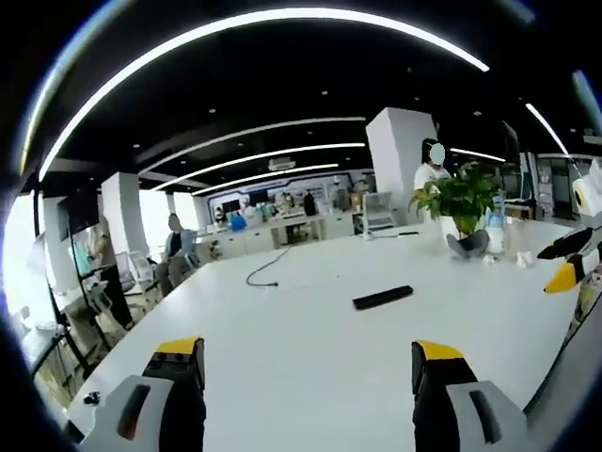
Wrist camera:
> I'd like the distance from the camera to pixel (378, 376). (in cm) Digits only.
22.6
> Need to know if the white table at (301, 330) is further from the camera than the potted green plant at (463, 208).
No
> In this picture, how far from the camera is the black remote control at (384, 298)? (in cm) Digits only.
42.7
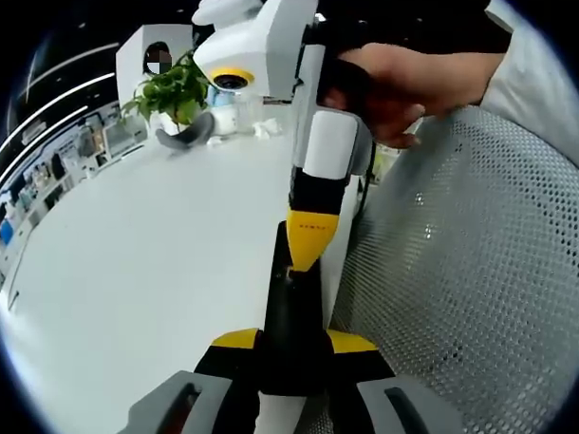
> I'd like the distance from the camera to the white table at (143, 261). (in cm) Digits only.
17.3
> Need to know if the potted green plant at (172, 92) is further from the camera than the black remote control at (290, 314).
Yes
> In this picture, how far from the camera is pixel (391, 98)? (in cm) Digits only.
8.9
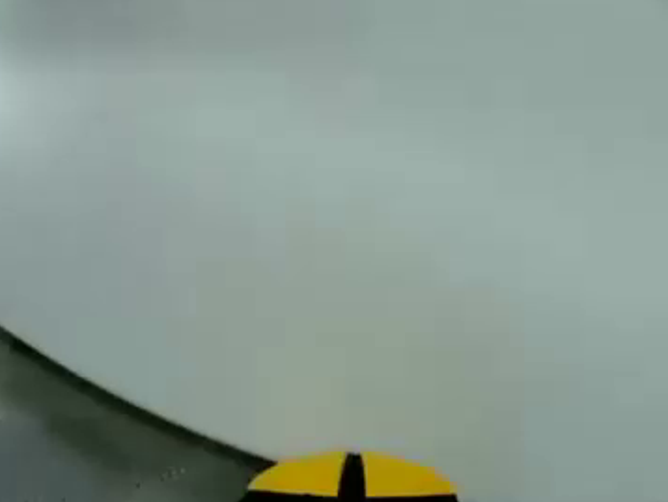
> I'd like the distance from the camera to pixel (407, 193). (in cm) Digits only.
14.3
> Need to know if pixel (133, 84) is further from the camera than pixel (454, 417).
Yes
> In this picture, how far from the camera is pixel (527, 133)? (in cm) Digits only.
14.8
